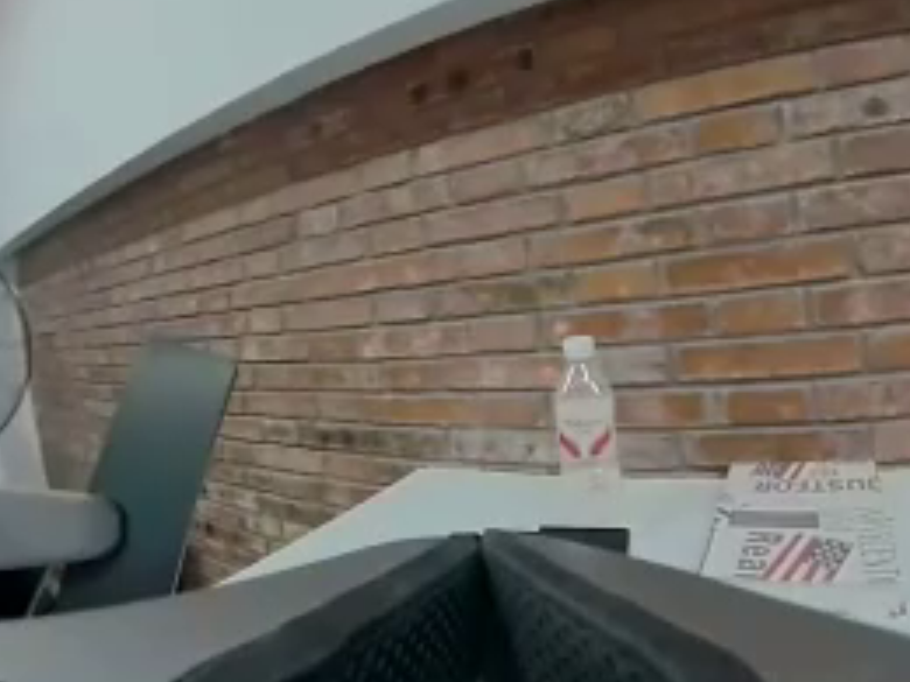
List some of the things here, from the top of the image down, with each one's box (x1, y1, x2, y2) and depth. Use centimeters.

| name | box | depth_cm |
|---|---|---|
| clear plastic bottle | [553, 336, 620, 486] | 52.7 |
| black office chair | [56, 343, 238, 612] | 20.6 |

